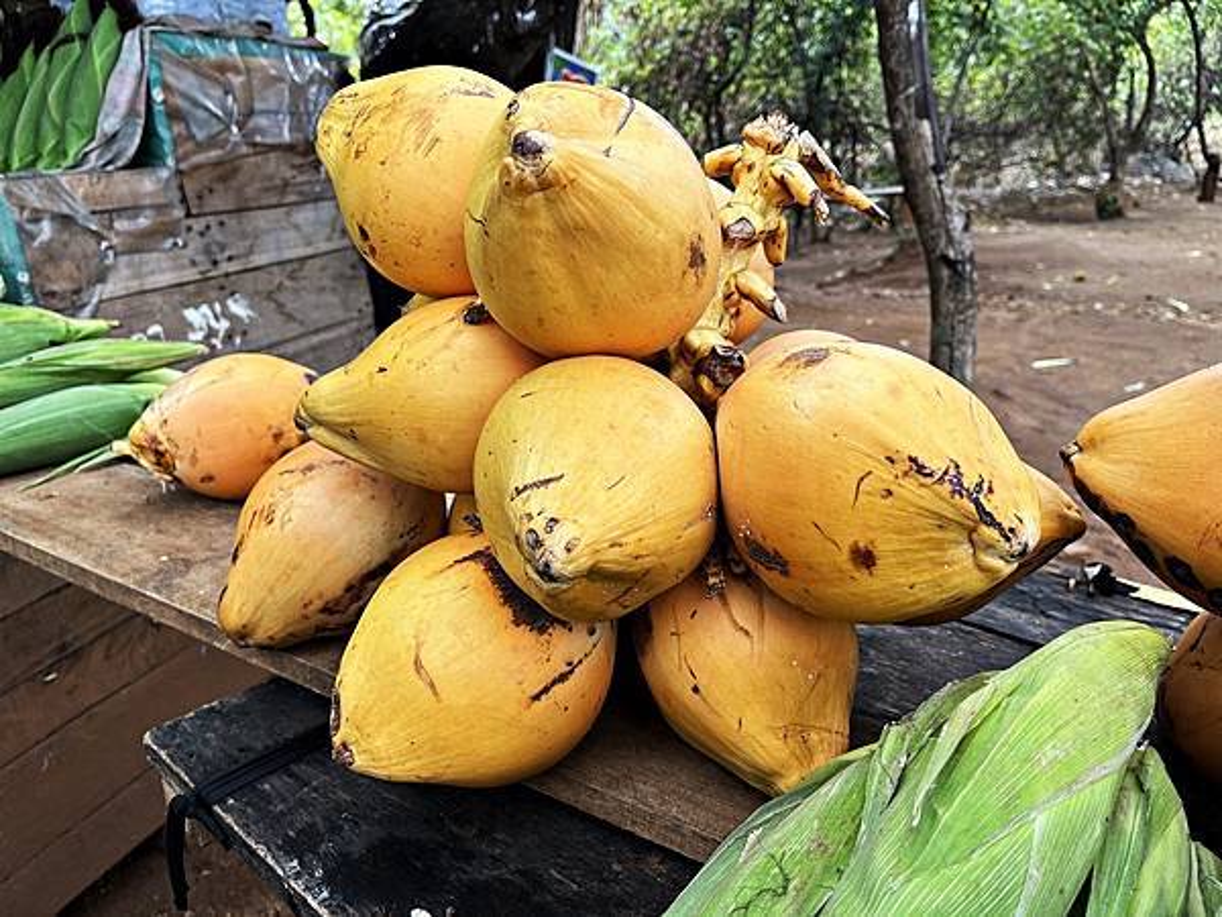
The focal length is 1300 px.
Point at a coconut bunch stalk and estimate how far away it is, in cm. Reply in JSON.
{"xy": [752, 231], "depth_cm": 87.7}
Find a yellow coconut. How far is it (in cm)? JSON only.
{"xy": [872, 483], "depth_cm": 78.6}
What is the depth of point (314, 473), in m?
0.93
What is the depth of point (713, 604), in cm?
84.4
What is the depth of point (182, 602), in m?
0.99
